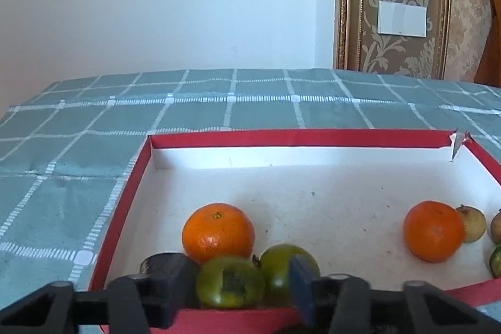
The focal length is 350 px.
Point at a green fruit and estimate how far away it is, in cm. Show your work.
Position in the image: (230, 282)
Edge pixels: (196, 282), (264, 282)
Size in the image = 264 - 196 = 68 px
Real size ~ 3.4 cm
Distance from the camera = focal length * real size / size in the image = 350 * 3.4 / 68 = 17.5 cm
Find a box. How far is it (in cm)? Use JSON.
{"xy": [329, 192], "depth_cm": 28.5}
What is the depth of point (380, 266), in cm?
21.5
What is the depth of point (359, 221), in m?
0.254
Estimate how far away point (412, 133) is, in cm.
32.0
